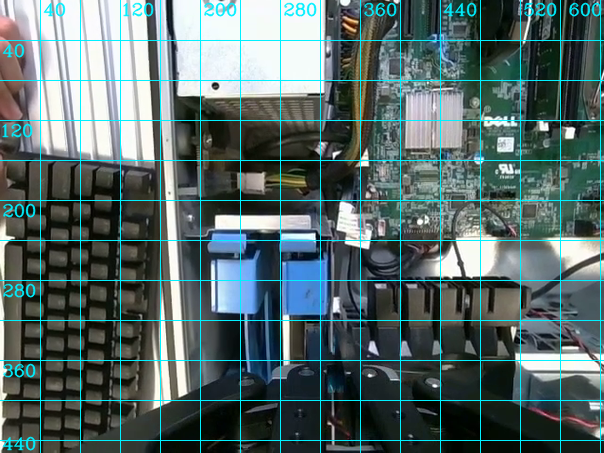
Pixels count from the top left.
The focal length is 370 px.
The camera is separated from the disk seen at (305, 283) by 17cm.
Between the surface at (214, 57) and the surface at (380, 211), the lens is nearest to the surface at (214, 57).
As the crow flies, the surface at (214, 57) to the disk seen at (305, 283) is 11cm.
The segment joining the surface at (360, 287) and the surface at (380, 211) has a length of 7cm.
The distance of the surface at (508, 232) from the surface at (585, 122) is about 10cm.
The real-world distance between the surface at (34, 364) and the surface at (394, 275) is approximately 32cm.
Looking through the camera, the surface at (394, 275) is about 30cm away.
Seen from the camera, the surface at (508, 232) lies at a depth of 29cm.
